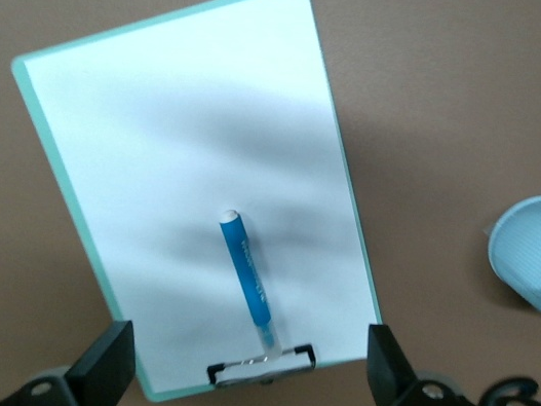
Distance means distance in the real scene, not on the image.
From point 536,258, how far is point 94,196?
0.325 m

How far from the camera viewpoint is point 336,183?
1.010ft

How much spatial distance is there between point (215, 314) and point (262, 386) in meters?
0.085

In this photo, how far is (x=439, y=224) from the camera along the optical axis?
0.316m

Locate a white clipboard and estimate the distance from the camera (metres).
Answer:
[186,146], 0.303 metres

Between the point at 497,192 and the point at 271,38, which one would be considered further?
the point at 497,192

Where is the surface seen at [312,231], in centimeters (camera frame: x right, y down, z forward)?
(3.4, 2.3, 31.9)

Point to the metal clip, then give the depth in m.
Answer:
(263, 364), 0.351 m

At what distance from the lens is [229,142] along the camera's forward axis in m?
0.302

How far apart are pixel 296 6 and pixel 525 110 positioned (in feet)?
0.614

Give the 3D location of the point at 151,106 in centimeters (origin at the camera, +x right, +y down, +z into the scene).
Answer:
(-8.9, -7.2, 29.6)

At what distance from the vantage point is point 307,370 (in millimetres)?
352

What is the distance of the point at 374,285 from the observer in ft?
1.092

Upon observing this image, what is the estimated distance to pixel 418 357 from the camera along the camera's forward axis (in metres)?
0.351

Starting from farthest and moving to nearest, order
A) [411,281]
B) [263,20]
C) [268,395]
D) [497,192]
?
[268,395] → [411,281] → [497,192] → [263,20]

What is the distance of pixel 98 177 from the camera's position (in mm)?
313

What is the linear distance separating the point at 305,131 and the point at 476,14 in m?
0.146

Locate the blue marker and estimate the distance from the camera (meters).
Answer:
[249,285], 0.318 meters

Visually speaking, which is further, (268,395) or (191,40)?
(268,395)

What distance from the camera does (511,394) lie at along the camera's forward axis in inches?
14.02
